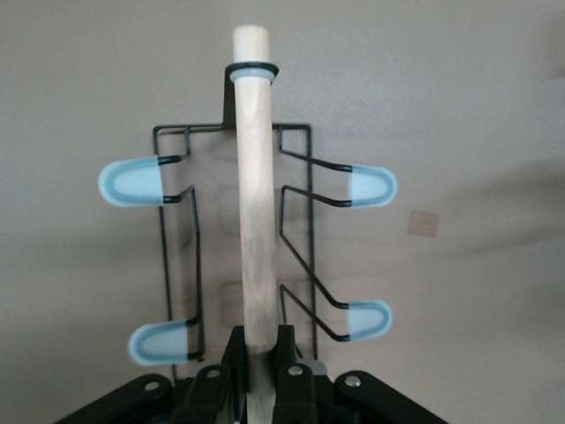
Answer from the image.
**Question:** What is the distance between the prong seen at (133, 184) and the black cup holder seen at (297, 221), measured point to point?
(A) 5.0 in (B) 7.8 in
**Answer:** B

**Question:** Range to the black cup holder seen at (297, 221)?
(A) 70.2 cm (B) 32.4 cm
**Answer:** B

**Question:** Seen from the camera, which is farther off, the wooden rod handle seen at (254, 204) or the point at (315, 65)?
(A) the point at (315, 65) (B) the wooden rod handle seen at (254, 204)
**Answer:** A

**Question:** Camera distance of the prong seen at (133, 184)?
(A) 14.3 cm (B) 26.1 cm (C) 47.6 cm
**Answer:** A

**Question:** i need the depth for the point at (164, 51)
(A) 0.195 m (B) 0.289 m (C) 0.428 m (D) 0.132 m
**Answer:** B

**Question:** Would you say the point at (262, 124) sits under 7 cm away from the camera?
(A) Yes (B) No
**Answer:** B

